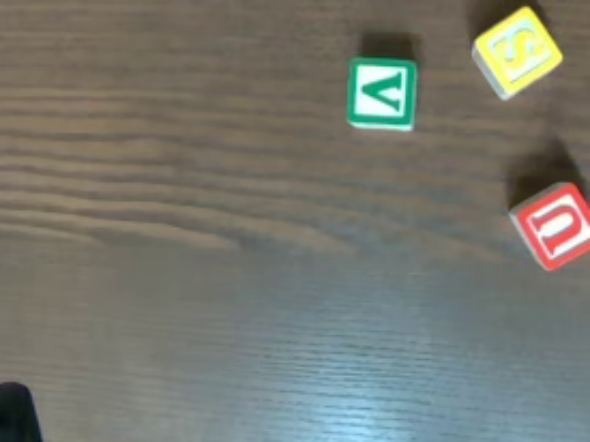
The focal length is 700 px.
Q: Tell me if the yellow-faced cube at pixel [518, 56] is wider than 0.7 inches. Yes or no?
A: Yes.
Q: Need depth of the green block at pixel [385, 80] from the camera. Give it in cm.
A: 32.2 centimeters.
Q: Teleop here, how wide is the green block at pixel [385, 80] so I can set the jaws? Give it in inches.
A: 1.2 inches.
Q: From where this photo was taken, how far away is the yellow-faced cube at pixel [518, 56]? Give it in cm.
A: 31.6 centimeters.
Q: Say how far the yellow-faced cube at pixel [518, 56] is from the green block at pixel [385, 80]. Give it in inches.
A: 2.4 inches.
